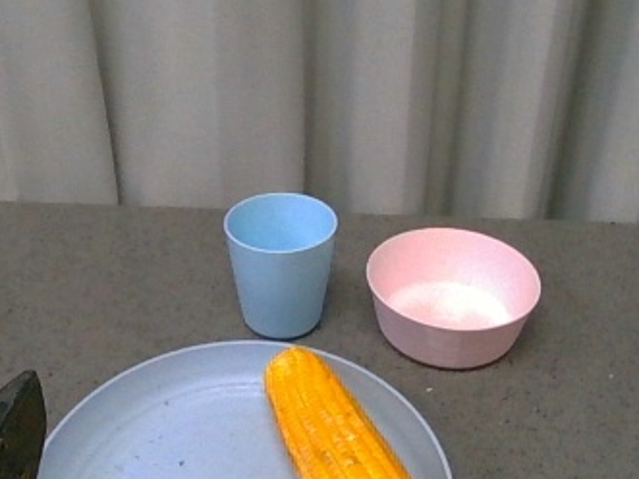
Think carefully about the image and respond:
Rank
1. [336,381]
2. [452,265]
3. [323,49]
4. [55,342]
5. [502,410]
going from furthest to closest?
[323,49]
[452,265]
[55,342]
[502,410]
[336,381]

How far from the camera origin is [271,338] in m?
0.550

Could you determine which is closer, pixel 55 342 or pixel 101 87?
pixel 55 342

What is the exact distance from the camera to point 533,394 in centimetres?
50.7

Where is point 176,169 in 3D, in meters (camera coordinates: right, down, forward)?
(-0.129, -0.064, 0.690)

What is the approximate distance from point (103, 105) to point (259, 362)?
29.5cm

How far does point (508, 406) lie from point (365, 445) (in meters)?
0.138

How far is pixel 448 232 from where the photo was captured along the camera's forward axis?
0.593 metres

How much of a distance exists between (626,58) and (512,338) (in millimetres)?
274

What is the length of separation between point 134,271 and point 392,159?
24.2 cm

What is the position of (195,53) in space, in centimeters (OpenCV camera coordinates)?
(-10.1, -15.3, 62.2)

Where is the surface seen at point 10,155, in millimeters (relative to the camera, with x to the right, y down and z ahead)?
(-276, -75, 673)

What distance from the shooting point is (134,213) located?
69.7 centimetres

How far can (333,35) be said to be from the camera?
640 millimetres

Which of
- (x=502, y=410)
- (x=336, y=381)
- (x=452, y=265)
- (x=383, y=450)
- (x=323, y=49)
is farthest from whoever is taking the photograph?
(x=323, y=49)

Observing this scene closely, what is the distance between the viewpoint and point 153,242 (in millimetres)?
656

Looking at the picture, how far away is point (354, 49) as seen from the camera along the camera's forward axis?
0.634 meters

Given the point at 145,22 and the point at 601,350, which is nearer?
the point at 601,350

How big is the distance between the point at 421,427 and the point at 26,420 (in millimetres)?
368

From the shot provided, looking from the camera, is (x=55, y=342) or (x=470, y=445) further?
(x=55, y=342)

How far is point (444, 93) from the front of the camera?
2.207ft

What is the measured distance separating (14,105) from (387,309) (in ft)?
1.198

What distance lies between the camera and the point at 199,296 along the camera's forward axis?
0.591 meters
